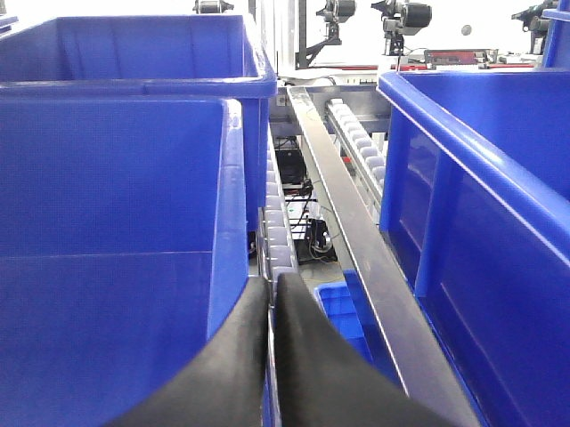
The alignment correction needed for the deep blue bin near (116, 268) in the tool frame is 5.7 inches left and 5.8 inches down.
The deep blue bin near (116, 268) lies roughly 13.2 inches from the fingertips.
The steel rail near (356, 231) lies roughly 12.6 inches from the fingertips.
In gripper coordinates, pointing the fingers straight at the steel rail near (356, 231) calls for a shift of 3.3 inches right and 4.8 inches down.
